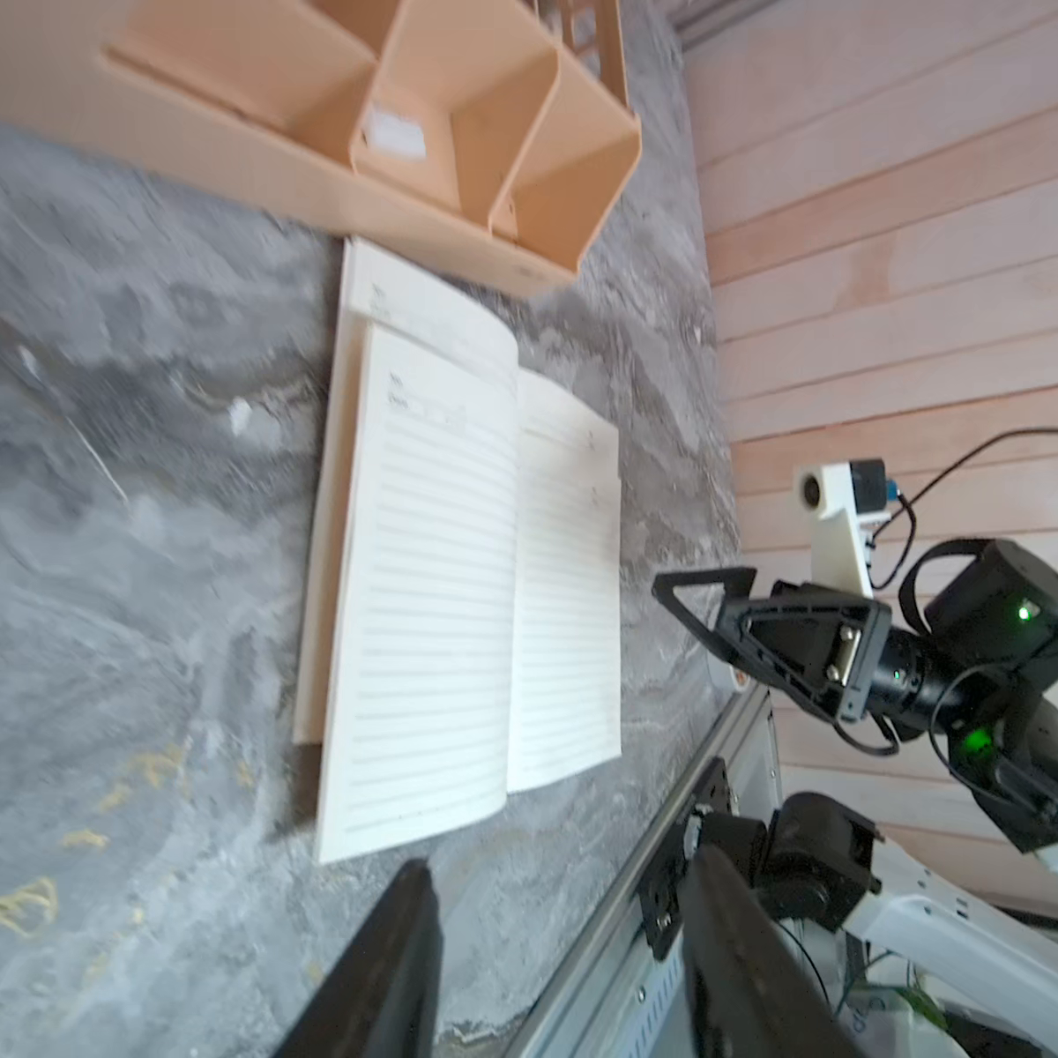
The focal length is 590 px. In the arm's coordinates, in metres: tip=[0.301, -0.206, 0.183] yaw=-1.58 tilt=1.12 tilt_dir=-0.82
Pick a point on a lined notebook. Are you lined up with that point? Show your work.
Lined notebook: pixel (458, 674)
Where the gripper would land if lowered vertically: (126, 778)
Offset right in the image ≈ 0.127 m
Offset up in the image ≈ 0.029 m
Image right, in the arm's axes = (cos(yaw), sin(yaw)) = (cos(-1.58), sin(-1.58)) = (-0.009, -1.000)
Image up, in the arm's axes = (-sin(yaw), cos(yaw)) = (1.000, -0.009)
Move = offset right * image right + offset up * image up = 0.127 * (-0.009, -1.000) + 0.029 * (1.000, -0.009) = (0.028, -0.127) m
Target = tip + move = (0.301, -0.206) + (0.028, -0.127) = (0.329, -0.333) m
Distance to move = sqrt(0.028^2 + (-0.127)^2) = 0.130 m
Lined up (within 0.02 m)? 0.130 >= 0.02, so no
